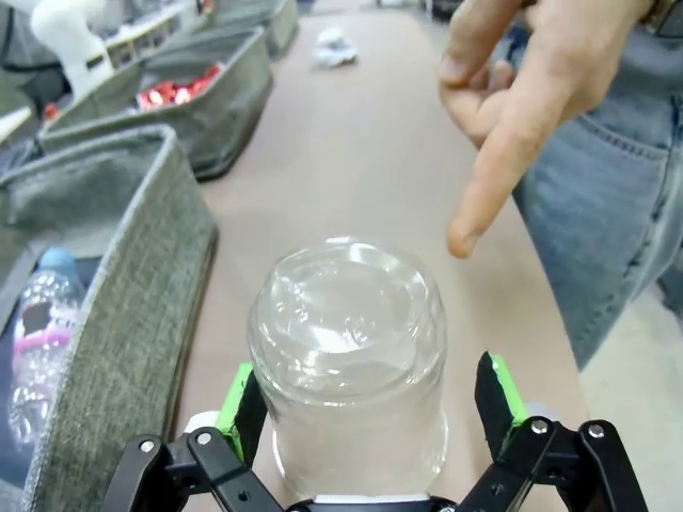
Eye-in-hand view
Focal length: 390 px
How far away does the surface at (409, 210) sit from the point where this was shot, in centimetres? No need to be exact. About 30 cm.
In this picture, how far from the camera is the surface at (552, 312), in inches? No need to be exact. About 9 in.
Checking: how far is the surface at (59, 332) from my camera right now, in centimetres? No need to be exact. About 18 cm.
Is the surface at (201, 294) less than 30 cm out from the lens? Yes.
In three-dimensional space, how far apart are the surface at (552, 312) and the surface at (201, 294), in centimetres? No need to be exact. About 23 cm.
